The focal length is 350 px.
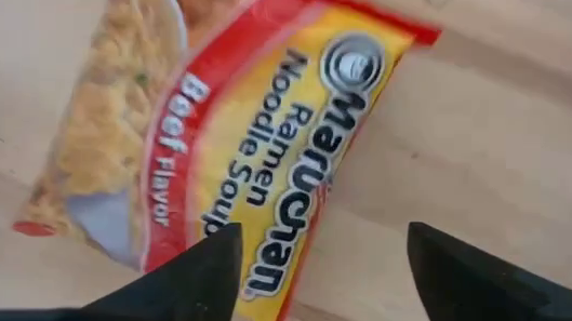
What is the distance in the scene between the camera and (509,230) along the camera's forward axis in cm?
14.6

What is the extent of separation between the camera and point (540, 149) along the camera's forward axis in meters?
0.147

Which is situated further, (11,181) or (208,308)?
(11,181)

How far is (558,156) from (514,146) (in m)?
0.019

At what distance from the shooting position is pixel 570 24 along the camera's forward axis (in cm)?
15.0

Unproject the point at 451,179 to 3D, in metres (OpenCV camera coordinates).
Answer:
(0.071, 0.008, 0.149)

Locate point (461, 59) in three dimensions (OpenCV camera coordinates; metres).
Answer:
(0.077, -0.044, 0.152)

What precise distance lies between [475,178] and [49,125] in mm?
192

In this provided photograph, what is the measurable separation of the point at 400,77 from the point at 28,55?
0.557 ft

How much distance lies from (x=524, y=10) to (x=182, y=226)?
171 millimetres

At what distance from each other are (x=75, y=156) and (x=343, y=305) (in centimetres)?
12.9

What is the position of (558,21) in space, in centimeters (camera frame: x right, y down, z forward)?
(11.8, -6.0, 15.0)

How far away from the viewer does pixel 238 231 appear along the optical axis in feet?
0.325

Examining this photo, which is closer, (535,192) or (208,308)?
(208,308)

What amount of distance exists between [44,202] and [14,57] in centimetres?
7.1

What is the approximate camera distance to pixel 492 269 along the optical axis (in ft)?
0.233

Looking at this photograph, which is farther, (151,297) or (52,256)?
(52,256)

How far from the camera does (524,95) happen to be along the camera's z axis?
0.488 ft

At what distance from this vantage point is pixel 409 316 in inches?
5.77

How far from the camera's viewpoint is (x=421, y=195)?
149 millimetres

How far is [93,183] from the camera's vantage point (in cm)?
14.4
